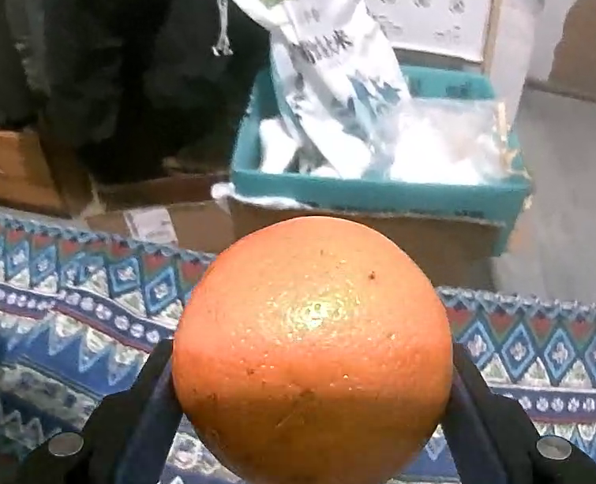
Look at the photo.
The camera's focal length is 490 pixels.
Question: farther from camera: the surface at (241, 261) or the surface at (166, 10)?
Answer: the surface at (166, 10)

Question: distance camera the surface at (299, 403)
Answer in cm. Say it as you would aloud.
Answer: eight centimetres

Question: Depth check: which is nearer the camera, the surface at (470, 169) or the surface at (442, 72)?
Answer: the surface at (470, 169)

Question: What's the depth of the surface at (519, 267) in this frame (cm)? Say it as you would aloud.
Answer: ninety-three centimetres

